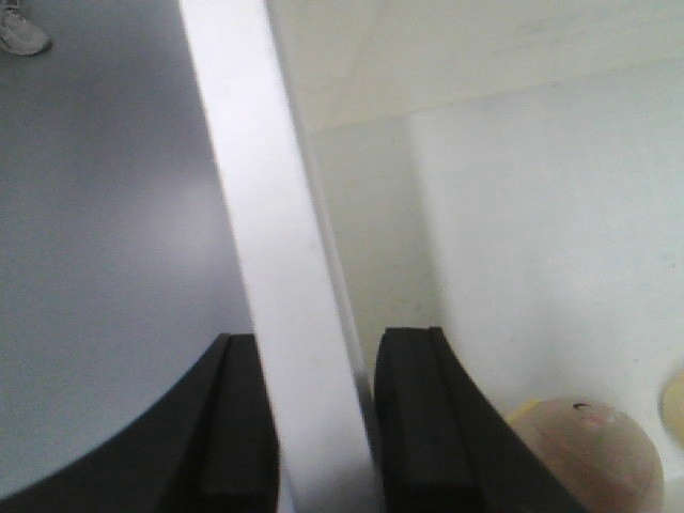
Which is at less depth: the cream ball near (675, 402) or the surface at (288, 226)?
In the comparison between the cream ball near (675, 402) and the surface at (288, 226), the closer to the camera is the surface at (288, 226).
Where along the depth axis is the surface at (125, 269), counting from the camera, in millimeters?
Along the camera's viewing axis, the surface at (125, 269) is 1153 mm out.
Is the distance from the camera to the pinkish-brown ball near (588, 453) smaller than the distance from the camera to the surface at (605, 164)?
yes
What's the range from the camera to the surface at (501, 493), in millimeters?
The estimated depth of the surface at (501, 493) from the camera is 67 mm.
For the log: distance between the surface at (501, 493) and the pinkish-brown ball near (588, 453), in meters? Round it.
The actual distance between the surface at (501, 493) and the pinkish-brown ball near (588, 453) is close to 0.22 m.
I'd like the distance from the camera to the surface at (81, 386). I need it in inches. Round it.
The camera is separated from the surface at (81, 386) by 45 in.
